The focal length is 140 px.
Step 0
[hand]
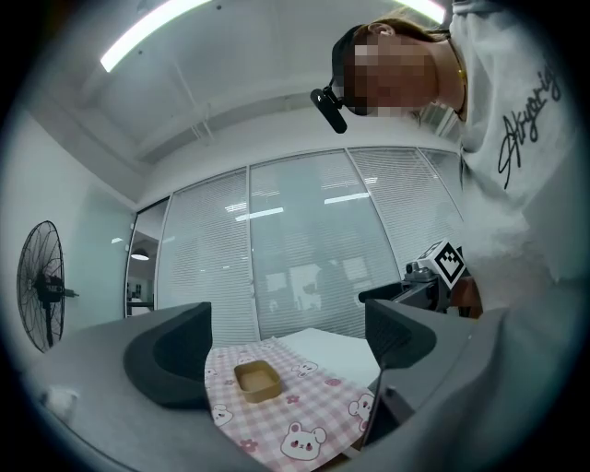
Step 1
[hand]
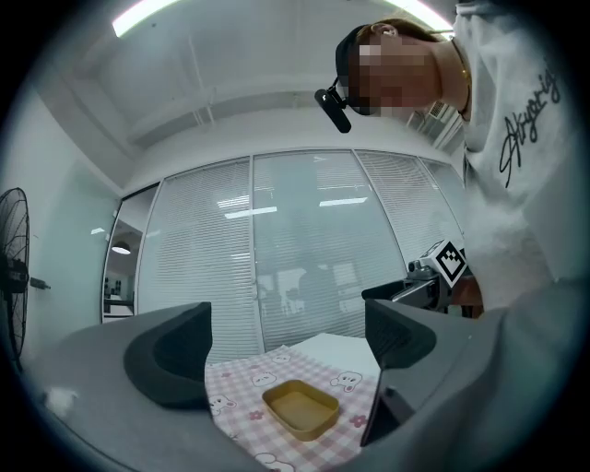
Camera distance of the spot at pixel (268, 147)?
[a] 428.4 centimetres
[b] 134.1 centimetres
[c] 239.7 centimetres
[b] 134.1 centimetres
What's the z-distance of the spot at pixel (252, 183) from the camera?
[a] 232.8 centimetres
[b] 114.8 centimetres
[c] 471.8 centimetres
[b] 114.8 centimetres
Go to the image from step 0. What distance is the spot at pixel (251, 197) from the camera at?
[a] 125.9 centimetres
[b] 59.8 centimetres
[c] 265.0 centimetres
[a] 125.9 centimetres
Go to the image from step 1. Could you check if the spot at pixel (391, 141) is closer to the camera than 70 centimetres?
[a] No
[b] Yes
[a] No
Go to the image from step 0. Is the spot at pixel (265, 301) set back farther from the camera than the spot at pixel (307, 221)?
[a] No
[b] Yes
[a] No
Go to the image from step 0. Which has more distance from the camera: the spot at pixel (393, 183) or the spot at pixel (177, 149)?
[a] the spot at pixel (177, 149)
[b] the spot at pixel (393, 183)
[a] the spot at pixel (177, 149)
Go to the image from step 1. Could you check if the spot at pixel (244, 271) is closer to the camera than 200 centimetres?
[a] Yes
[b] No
[a] Yes
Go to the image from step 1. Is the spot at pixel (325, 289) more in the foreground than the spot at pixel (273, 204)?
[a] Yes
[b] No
[a] Yes
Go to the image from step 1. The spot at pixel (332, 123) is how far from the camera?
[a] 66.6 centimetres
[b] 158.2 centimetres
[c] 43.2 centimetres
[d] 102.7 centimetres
[b] 158.2 centimetres
